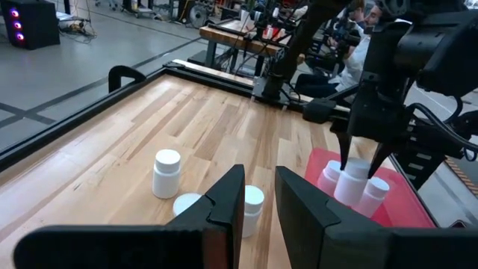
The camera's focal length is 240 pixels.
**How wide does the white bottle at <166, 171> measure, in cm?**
approx. 4 centimeters

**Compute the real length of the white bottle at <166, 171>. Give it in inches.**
approx. 3 inches

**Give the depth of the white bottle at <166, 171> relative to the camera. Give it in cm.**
approx. 35 centimeters

